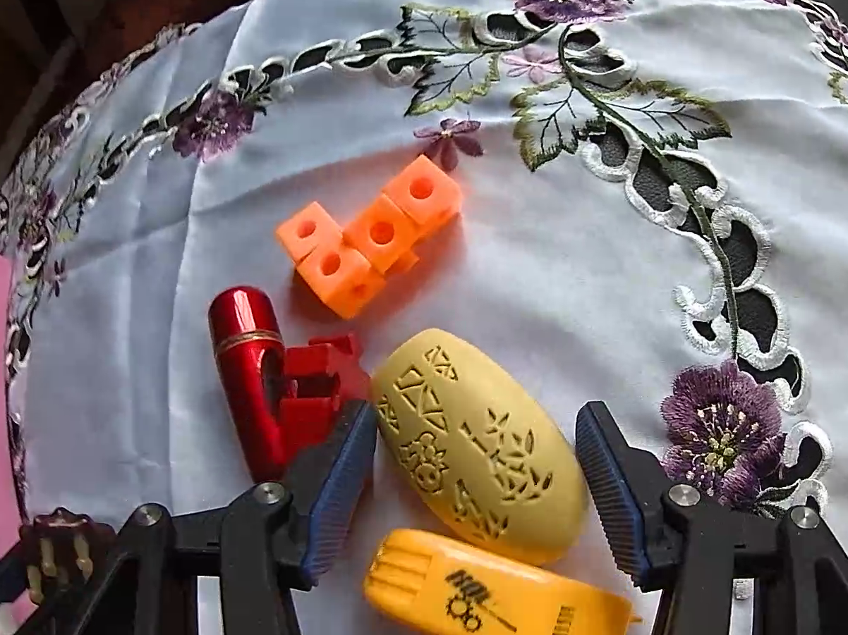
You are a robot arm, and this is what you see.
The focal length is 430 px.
- the orange block at (381, 232)_width: 0.7 in.
